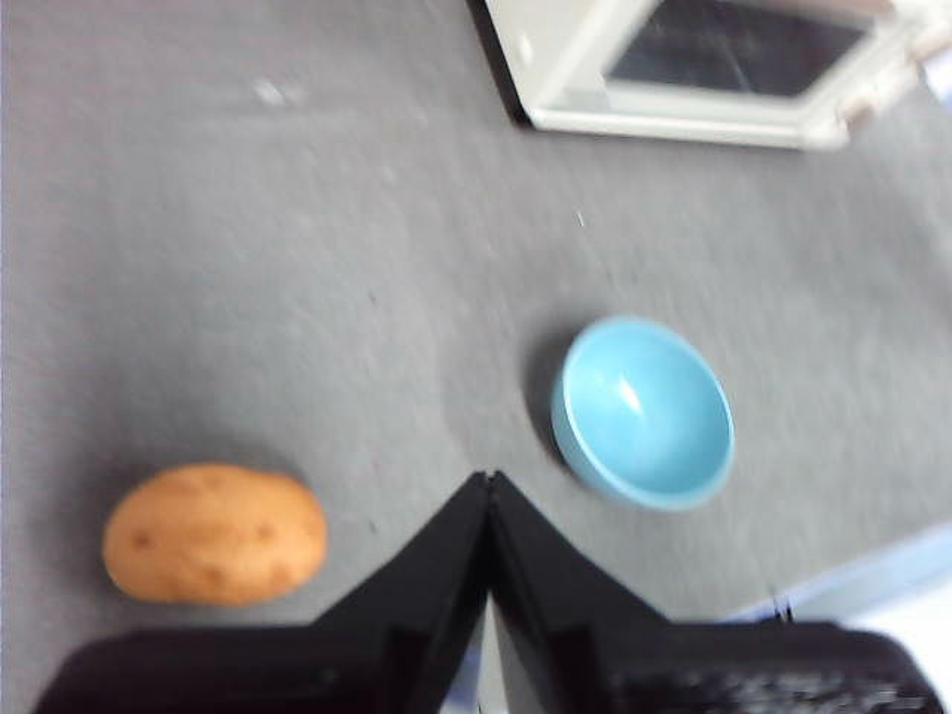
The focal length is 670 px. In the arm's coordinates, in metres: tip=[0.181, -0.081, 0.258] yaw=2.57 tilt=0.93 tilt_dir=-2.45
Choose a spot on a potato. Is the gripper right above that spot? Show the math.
Potato: at (213, 533)
Spot straight below the gripper: (300, 659)
Gap right in the picture ≈ -0.050 m
Gap up in the picture ≈ 0.042 m
Picture right, in the arm's axes = (cos(yaw), sin(yaw)) = (cos(2.57), sin(2.57)) = (-0.841, 0.541)
Picture up, in the arm's axes = (-sin(yaw), cos(yaw)) = (-0.541, -0.841)
Move = gap right · picture right + gap up · picture up = -0.050 · (-0.841, 0.541) + 0.042 · (-0.541, -0.841) = (0.019, -0.062) m
New position = tip + move = (0.181, -0.081) + (0.019, -0.062) = (0.200, -0.143) m
Length of the move = √(0.019² + (-0.062)²) = 0.065 m
Lined up (within 0.02 m)? 0.065 ≥ 0.02, so no
